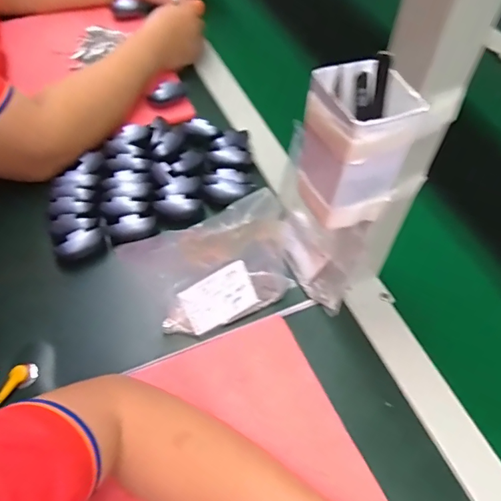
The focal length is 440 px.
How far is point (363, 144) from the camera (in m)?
0.285
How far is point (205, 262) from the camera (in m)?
0.385
